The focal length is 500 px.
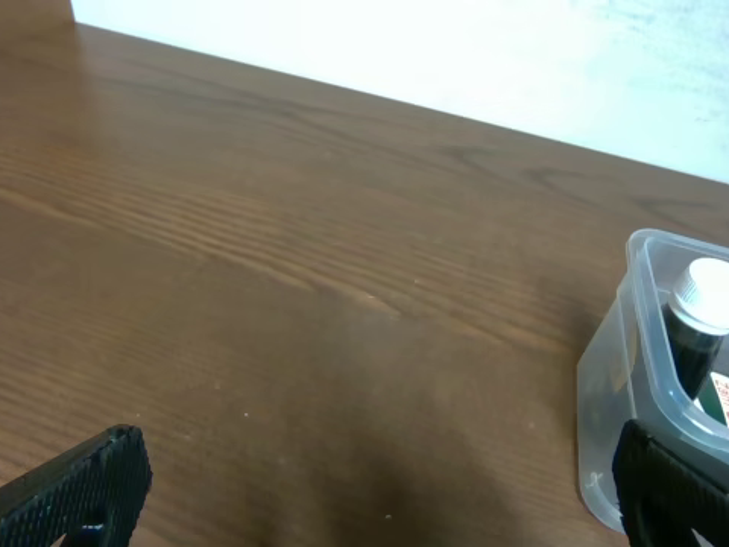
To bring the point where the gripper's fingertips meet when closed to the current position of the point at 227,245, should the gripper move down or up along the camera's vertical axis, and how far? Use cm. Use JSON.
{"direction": "up", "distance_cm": 5.4}

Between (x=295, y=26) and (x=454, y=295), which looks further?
(x=295, y=26)

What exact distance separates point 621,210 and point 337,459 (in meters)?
0.377

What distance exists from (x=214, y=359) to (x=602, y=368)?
214mm

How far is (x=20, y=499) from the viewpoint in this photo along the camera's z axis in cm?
6.6

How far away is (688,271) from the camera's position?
0.703ft

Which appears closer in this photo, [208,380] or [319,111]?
[208,380]

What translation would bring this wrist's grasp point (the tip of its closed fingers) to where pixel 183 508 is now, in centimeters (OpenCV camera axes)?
(-8.1, 7.1, 12.5)

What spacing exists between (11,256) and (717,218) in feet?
2.000

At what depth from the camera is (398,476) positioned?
24.5 centimetres

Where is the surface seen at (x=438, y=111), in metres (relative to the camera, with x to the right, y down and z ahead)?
(0.087, -0.191, 0.583)

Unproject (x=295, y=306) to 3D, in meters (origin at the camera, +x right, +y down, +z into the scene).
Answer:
(-0.045, 0.021, 0.321)

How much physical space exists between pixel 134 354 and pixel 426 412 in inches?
6.55

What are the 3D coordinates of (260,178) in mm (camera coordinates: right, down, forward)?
(-89, -82, 426)

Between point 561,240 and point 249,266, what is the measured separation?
26.0 centimetres

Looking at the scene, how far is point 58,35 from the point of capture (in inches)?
23.64

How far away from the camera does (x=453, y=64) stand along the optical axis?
0.550 m

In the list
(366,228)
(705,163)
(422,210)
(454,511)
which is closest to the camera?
(454,511)

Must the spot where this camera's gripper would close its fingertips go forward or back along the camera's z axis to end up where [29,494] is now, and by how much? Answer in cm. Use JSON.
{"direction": "back", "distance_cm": 2.8}

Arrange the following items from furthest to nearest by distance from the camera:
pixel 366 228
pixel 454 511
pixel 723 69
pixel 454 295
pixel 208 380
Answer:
pixel 723 69 → pixel 366 228 → pixel 454 295 → pixel 208 380 → pixel 454 511

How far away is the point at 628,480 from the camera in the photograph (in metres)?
0.090

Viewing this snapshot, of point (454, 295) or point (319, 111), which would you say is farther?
point (319, 111)

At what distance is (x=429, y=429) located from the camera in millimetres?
267

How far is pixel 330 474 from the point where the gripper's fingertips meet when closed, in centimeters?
16.0

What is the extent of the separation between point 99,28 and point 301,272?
1.717 feet

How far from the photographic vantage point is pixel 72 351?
0.273 m

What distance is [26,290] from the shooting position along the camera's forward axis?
0.984ft
